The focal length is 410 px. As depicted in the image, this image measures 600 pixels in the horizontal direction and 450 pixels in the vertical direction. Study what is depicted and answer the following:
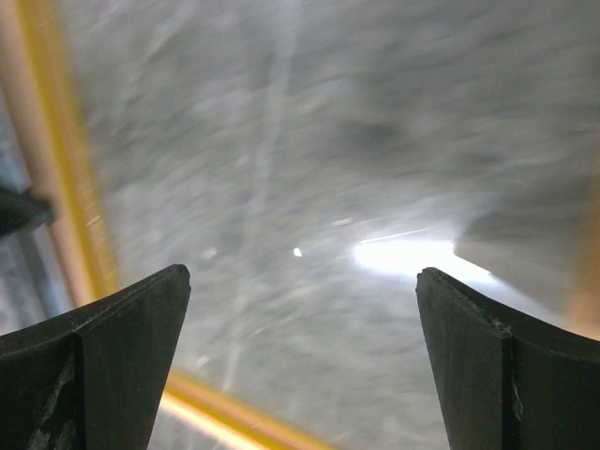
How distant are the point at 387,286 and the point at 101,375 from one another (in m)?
0.13

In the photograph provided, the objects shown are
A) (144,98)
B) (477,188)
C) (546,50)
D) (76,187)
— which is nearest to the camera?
(546,50)

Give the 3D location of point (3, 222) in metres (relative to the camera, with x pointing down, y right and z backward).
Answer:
(-0.002, -0.201, -0.282)

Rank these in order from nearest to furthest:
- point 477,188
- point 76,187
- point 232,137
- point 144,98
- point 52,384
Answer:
point 52,384 < point 477,188 < point 232,137 < point 144,98 < point 76,187

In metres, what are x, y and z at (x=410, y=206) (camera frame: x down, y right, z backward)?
(-0.008, 0.048, -0.174)

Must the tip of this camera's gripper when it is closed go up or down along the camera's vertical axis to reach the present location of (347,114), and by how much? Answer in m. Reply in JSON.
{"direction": "up", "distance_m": 0.066}

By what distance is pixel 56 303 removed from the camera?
15.42 inches

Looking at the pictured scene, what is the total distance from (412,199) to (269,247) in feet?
0.29

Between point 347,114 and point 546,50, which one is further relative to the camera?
point 347,114

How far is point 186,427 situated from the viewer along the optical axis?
13.99 inches

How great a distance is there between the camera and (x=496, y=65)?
0.14m

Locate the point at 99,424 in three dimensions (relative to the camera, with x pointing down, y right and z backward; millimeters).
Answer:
(44, -44, -91)

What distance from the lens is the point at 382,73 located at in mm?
161

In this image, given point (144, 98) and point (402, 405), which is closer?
point (402, 405)

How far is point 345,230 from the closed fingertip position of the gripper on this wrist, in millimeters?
53

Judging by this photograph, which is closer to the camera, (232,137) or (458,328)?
(458,328)

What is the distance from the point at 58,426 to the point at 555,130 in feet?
0.53

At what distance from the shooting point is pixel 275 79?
0.19 m

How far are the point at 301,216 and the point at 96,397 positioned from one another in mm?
133

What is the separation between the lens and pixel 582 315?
5.84 inches

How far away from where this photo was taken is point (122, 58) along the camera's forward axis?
0.24 m

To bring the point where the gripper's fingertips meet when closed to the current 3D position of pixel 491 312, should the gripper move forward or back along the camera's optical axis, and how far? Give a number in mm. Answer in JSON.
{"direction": "back", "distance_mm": 56}

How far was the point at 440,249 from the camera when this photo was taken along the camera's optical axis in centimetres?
17.3

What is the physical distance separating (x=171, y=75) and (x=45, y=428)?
0.622 ft

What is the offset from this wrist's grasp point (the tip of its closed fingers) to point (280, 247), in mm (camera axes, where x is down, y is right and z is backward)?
(-6, -11, -72)

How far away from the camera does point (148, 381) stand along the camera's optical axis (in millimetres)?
116

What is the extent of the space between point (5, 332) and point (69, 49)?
0.40m
